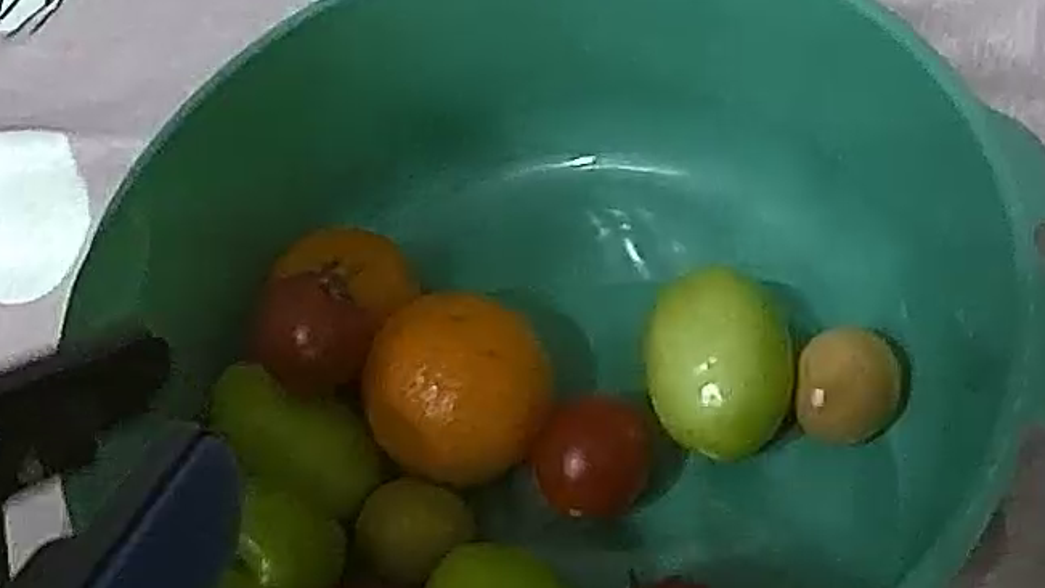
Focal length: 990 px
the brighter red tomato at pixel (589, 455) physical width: 3 cm
